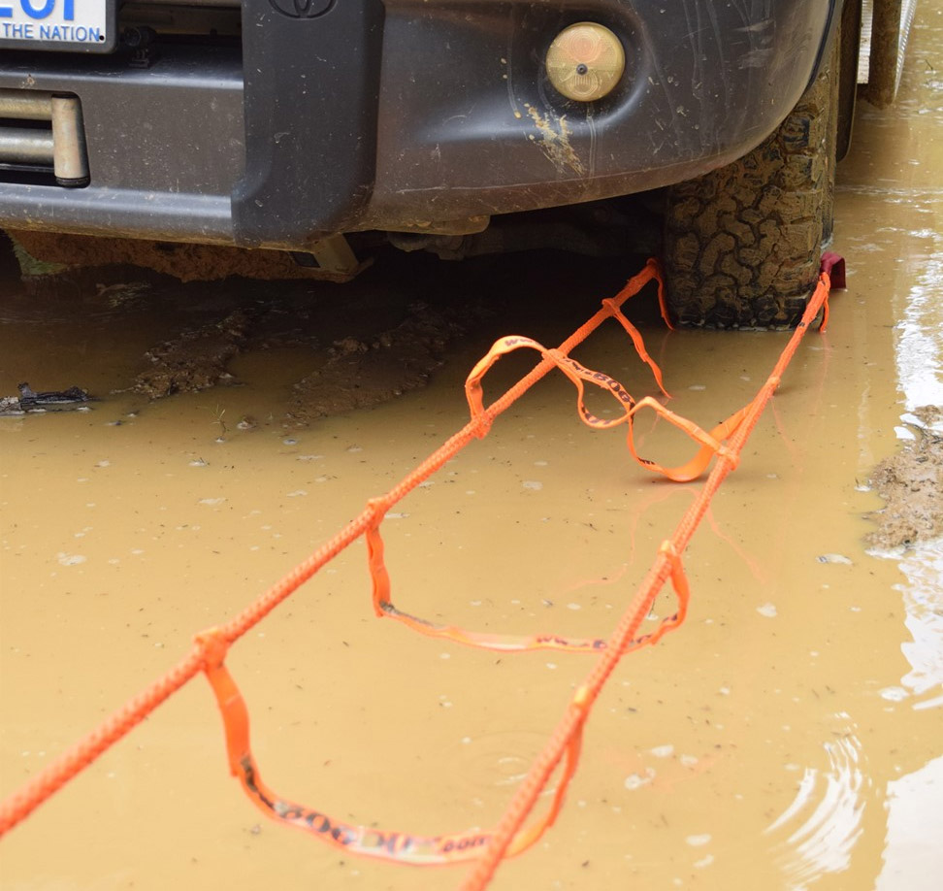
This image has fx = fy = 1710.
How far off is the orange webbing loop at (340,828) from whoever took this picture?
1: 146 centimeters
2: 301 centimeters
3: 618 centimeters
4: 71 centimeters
1: 146 centimeters
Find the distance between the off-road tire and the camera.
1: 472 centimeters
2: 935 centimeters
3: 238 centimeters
3: 238 centimeters
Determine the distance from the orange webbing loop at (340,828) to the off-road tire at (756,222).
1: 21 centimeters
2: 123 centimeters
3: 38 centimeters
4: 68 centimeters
2: 123 centimeters
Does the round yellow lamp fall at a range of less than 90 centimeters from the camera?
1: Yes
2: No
2: No
